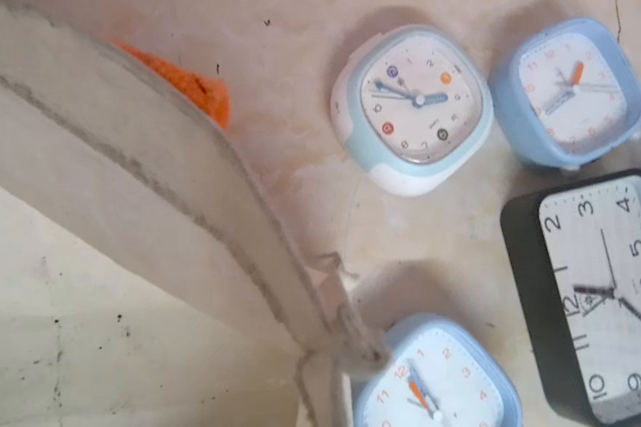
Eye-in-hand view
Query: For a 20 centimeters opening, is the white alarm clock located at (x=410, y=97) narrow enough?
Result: yes
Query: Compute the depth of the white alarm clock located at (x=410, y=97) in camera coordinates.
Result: It's 32 centimeters away.
